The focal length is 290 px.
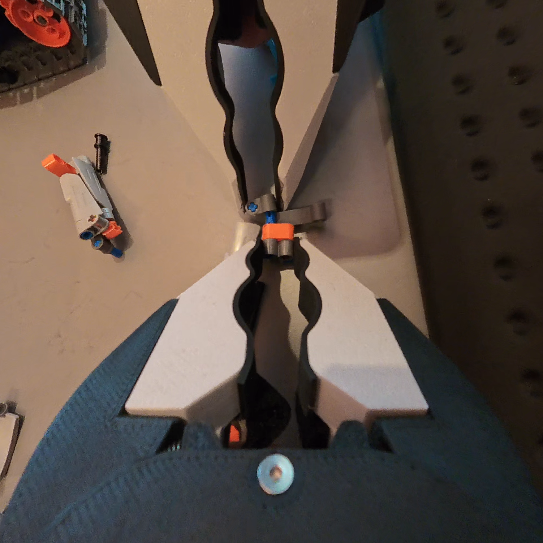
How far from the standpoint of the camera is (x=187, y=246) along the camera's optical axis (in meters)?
0.168

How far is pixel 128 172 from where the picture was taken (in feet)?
0.610

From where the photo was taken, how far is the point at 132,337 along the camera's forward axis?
81mm

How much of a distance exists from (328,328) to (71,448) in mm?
63

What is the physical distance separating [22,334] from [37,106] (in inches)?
6.30

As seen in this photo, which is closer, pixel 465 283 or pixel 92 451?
pixel 92 451

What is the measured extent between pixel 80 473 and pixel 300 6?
137mm

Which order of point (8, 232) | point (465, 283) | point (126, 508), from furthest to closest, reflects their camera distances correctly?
1. point (8, 232)
2. point (465, 283)
3. point (126, 508)

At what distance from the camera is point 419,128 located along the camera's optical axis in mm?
137

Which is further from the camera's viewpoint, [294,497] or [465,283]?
[465,283]

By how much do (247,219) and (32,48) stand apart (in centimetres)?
21.2

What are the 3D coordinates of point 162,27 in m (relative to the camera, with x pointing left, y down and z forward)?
(0.036, -0.083, 0.100)

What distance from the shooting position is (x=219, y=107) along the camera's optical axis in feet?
0.377

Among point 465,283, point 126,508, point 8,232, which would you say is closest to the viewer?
point 126,508

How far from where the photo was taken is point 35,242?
189 millimetres

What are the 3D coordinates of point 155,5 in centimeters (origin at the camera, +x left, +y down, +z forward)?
(3.7, -8.7, 9.6)

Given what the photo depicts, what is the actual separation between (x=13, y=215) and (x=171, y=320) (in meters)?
0.186

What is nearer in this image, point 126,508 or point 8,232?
point 126,508

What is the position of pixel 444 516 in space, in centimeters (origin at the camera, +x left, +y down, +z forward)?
(-2.7, 3.7, 4.4)

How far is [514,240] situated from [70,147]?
0.257 m

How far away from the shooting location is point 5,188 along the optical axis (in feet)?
0.667

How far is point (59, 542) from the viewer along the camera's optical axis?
0.043 metres

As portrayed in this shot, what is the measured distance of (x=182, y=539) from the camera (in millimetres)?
42
